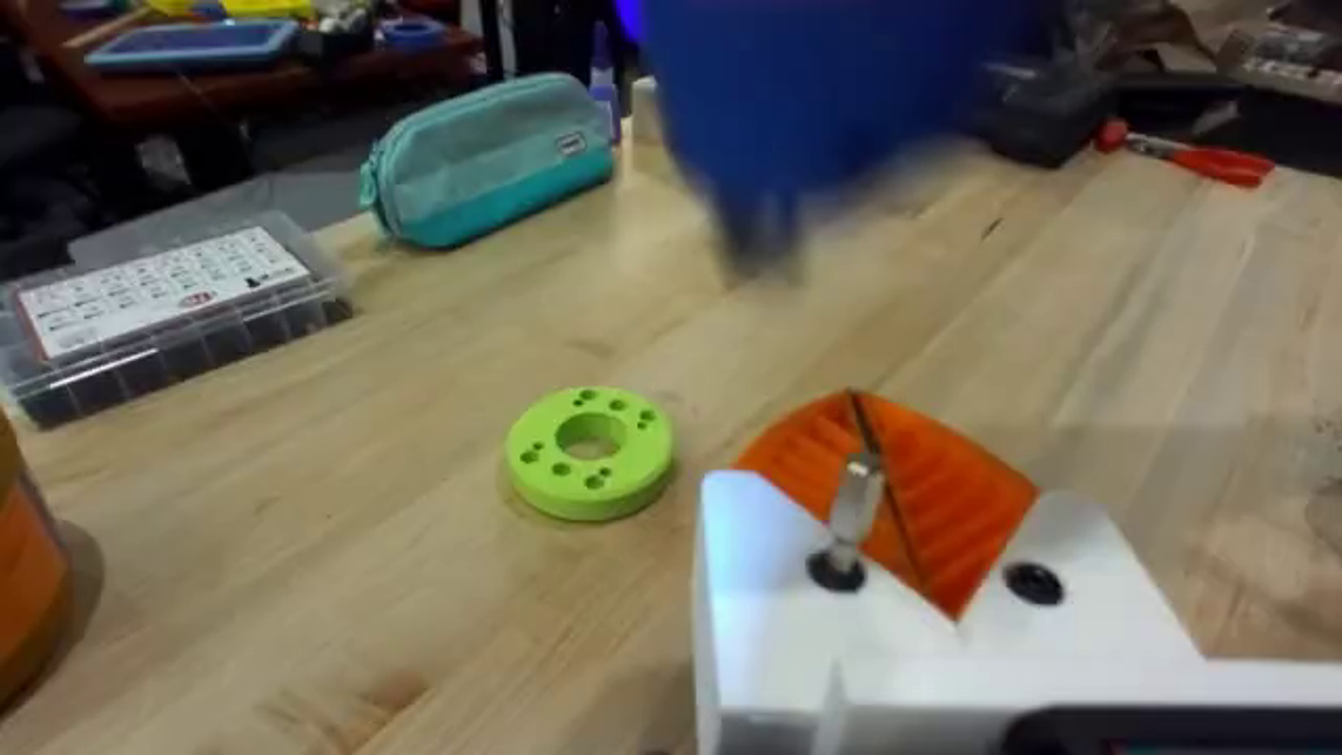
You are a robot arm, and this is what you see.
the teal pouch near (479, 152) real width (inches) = 4.1
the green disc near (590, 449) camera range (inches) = 16.6
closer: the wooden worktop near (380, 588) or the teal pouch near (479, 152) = wooden worktop
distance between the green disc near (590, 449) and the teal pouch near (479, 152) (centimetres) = 31.9
